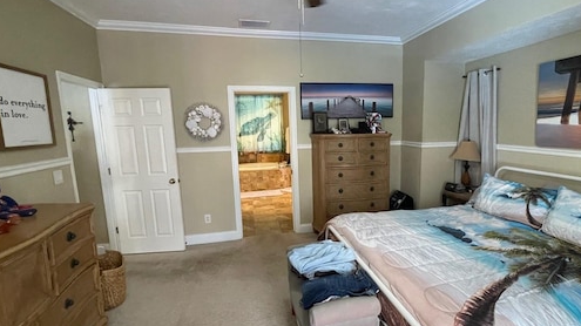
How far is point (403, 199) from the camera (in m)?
4.480
